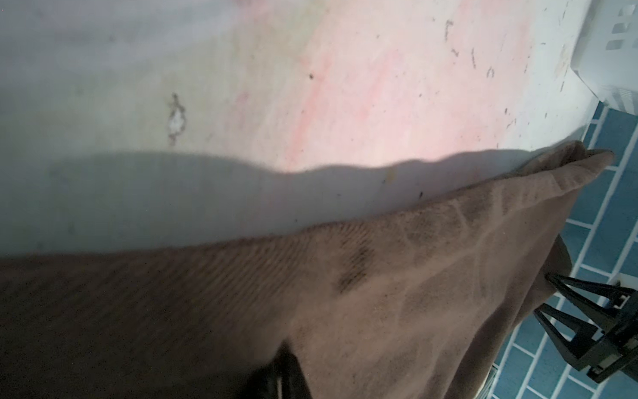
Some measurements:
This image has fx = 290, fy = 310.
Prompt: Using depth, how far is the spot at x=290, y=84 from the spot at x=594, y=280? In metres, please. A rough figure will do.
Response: It's about 0.67 metres.

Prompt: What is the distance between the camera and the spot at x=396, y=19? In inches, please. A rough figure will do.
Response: The camera is 4 inches from the spot at x=396, y=19.

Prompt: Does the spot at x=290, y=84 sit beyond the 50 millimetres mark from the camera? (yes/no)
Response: yes

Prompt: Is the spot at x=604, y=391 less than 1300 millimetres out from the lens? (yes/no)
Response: yes

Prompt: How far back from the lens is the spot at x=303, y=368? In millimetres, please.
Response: Roughly 96 millimetres from the viewpoint.

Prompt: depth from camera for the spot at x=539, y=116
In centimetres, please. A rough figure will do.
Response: It's 27 centimetres away.

